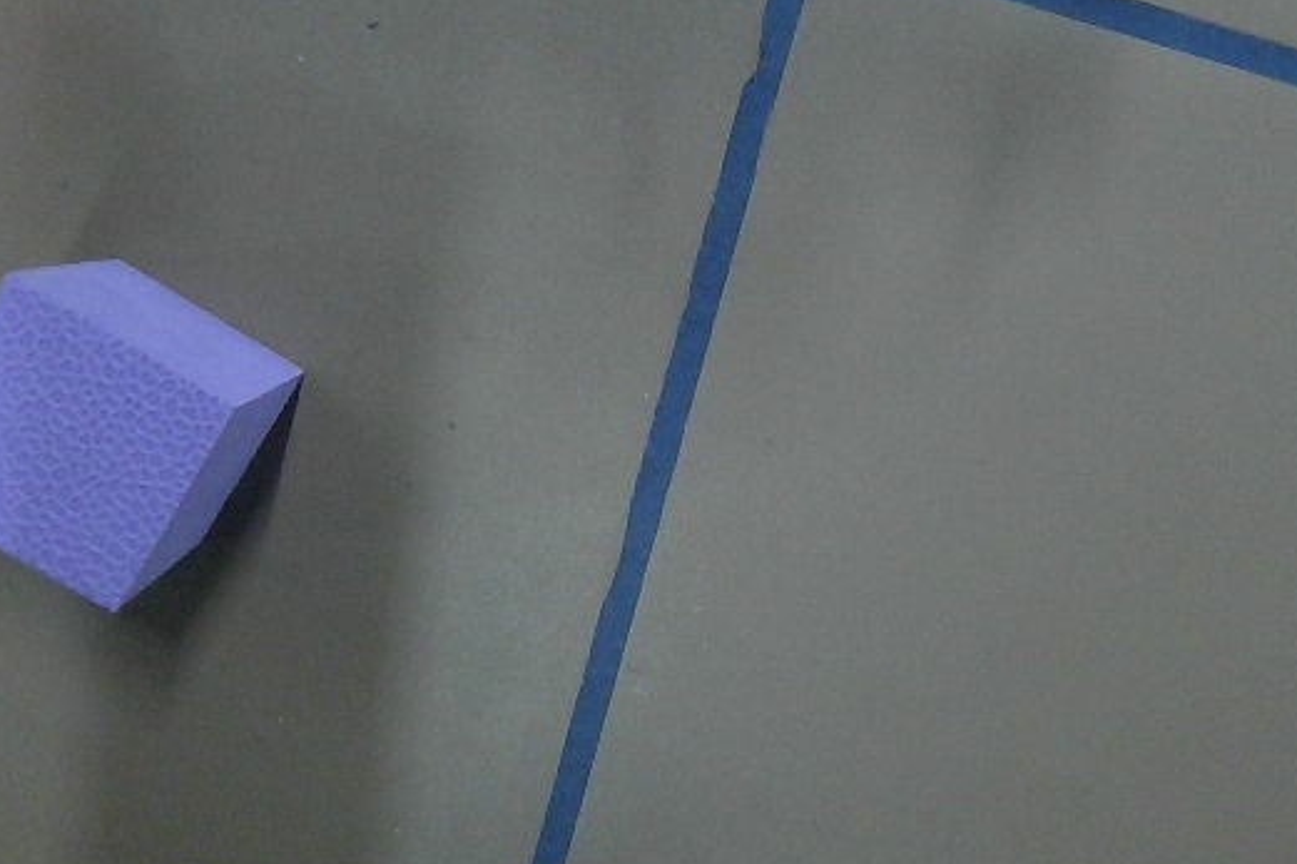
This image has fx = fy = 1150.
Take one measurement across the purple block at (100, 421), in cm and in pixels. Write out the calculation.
True size ≈ 8.1 cm
Edges: (22, 561), (173, 292)
Size in the image = √((173 − 22)² + (561 − 292)²) = 308 px
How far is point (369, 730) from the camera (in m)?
0.346
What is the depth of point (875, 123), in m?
0.327
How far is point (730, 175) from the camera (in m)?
0.327
